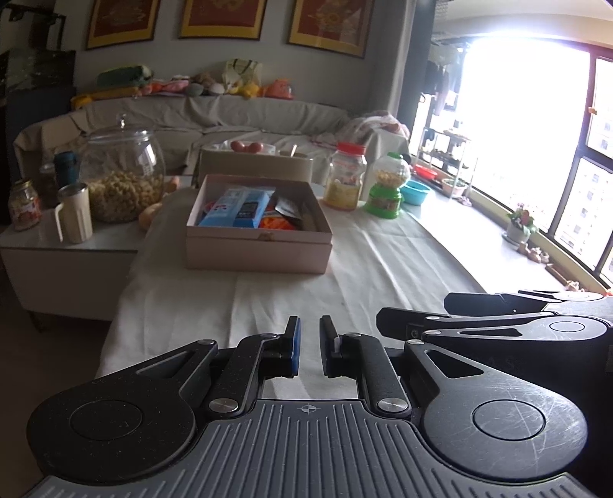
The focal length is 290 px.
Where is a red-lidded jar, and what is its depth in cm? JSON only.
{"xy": [348, 163], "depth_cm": 60.3}
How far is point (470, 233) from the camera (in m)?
2.273
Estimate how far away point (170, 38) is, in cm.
163.8
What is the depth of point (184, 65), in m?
1.785
